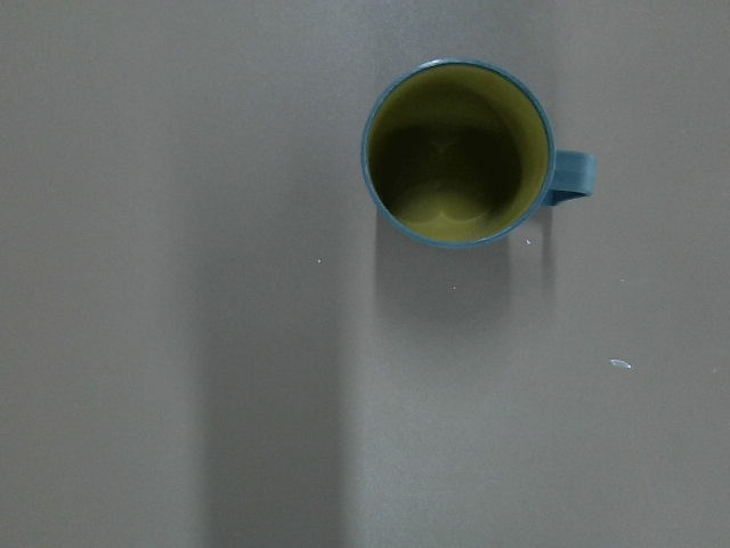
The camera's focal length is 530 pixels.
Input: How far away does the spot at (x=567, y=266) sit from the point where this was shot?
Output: 31.8 centimeters.
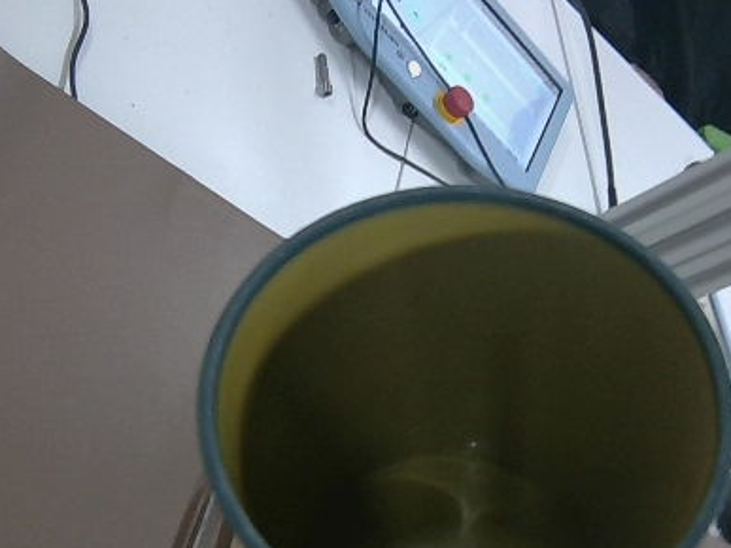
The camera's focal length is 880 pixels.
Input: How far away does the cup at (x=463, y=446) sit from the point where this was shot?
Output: 18.3 centimeters.
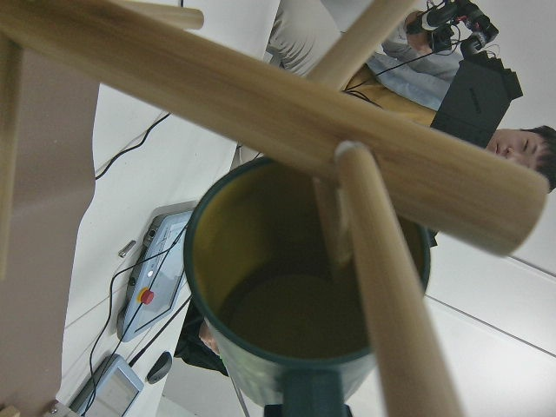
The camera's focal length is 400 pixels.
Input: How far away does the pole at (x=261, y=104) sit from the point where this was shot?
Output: 10.5 centimeters.
